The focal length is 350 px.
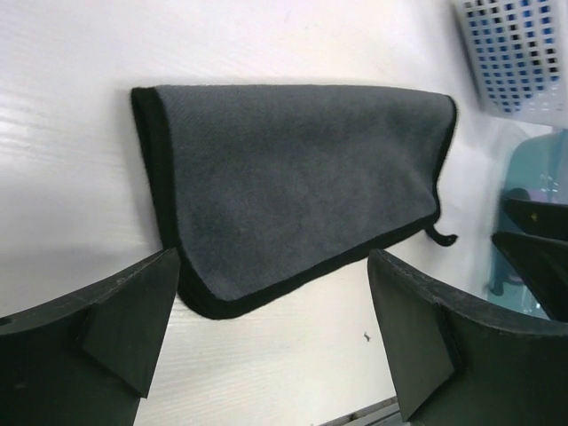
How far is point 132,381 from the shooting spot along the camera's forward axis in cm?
10.5

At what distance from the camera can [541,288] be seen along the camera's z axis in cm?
26.9

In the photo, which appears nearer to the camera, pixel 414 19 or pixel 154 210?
pixel 154 210

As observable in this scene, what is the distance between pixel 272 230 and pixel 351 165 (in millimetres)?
90

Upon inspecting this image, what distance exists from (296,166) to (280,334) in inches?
4.79

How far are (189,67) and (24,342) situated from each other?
6.62 inches

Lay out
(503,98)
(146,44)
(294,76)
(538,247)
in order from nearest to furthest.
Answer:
(146,44), (294,76), (538,247), (503,98)

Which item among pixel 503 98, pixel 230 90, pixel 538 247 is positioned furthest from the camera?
pixel 503 98

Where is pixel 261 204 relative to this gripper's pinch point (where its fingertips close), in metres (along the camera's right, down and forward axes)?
(-0.010, -0.025, 0.076)

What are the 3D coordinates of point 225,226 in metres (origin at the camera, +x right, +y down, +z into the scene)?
(-0.036, 0.005, 0.209)

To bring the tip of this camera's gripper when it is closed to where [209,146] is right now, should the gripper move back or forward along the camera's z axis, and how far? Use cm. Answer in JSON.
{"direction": "forward", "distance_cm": 4.2}

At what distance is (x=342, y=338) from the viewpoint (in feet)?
0.985

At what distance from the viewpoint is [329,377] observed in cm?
29.5

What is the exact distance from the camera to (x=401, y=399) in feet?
0.367

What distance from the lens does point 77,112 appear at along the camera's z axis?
0.522 feet

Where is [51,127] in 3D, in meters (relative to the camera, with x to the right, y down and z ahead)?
(-0.105, -0.040, 0.153)

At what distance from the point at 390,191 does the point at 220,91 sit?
0.183 meters

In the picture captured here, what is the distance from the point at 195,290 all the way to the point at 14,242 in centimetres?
8.9

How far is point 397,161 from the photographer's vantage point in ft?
1.031

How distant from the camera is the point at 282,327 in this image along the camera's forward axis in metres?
0.254

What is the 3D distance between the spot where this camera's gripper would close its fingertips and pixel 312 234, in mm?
112

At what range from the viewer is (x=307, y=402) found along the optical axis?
279mm

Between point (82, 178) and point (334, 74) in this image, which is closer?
point (82, 178)

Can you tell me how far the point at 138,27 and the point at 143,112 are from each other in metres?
0.043

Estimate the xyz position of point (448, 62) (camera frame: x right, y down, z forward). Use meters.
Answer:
(0.181, -0.173, 0.383)

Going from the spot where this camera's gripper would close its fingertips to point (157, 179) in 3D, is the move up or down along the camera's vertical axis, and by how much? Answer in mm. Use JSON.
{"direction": "up", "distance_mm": 36}

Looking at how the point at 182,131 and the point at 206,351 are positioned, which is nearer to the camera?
the point at 182,131
